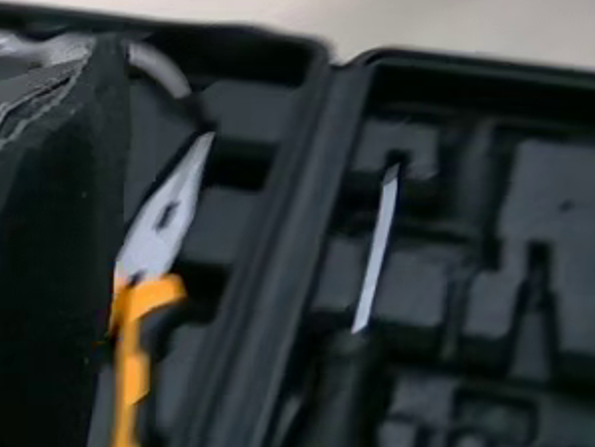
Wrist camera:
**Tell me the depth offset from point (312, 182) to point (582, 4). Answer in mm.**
113

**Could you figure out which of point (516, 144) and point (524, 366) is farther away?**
point (516, 144)

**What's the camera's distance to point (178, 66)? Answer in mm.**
324

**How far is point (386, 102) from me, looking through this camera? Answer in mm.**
304

